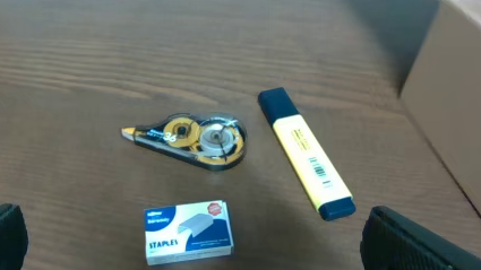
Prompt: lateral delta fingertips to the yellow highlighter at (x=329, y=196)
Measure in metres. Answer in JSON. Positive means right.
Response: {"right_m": 0.091}

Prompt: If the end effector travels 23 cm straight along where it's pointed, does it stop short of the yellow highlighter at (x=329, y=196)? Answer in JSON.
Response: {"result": false}

